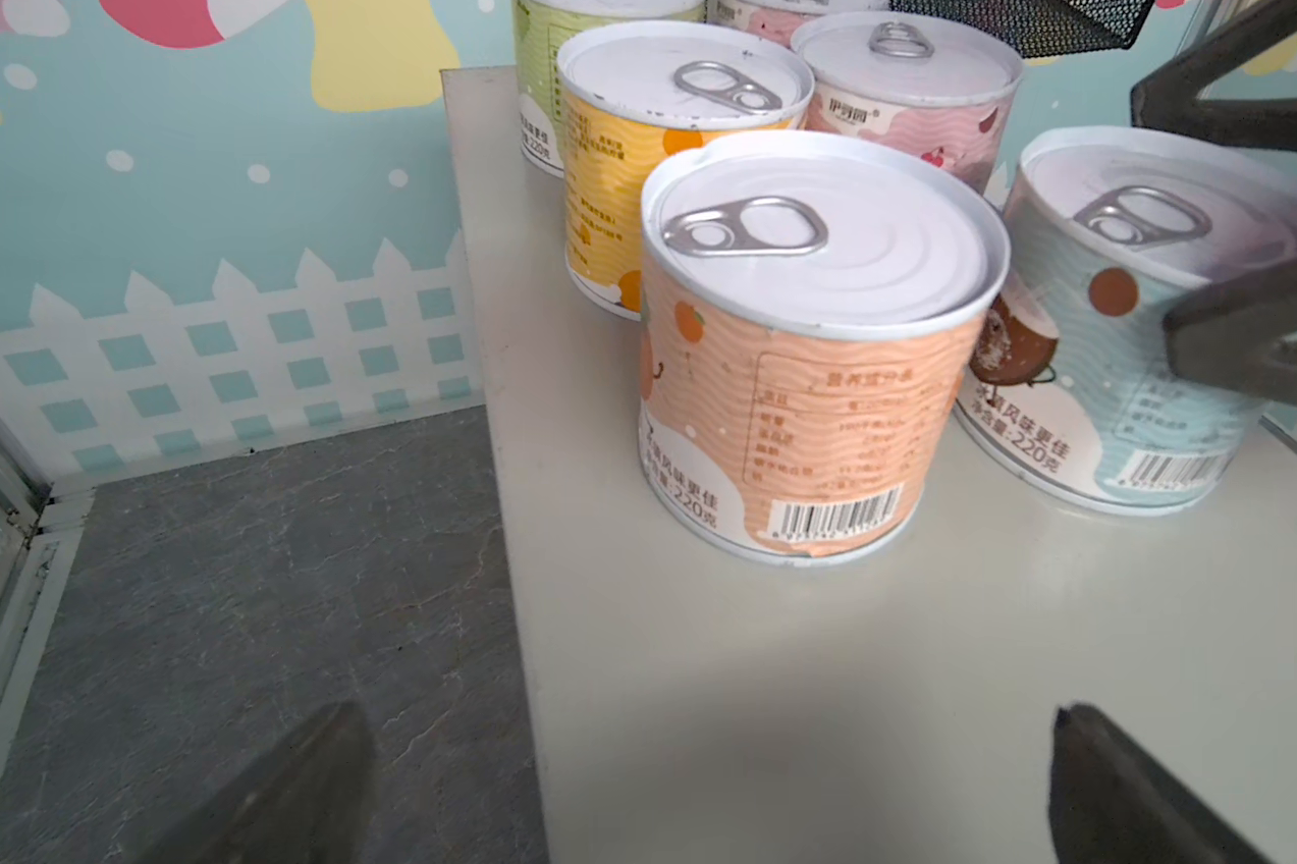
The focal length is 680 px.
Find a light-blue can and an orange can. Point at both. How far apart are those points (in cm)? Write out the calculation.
Light-blue can: at (1142, 214), depth ≈ 15.4 cm
Orange can: at (823, 257), depth ≈ 13.4 cm
Difference in the image plane ≈ 7.6 cm
Depth difference = 15.4 - 13.4 = 2.0 cm
Straight-line distance = sqrt(difference in the image plane^2 + depth difference^2) = sqrt(7.6^2 + 2.0^2) = 7.9 cm
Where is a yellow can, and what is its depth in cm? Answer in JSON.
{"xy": [660, 83], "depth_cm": 19.4}
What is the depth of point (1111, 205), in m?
0.16
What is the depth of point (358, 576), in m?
0.53
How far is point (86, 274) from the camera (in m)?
0.52
